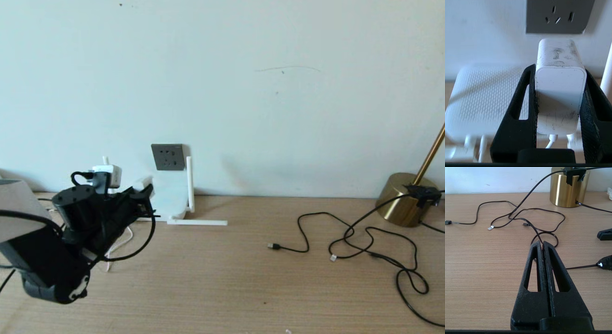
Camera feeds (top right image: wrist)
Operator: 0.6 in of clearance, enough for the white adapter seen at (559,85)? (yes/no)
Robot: no
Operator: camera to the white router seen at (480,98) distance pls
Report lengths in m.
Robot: 0.251 m
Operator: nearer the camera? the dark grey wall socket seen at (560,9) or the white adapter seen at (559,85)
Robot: the white adapter
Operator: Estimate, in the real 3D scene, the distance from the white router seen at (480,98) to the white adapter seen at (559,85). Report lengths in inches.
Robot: 7.3 in
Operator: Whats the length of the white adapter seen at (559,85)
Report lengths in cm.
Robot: 7.0 cm
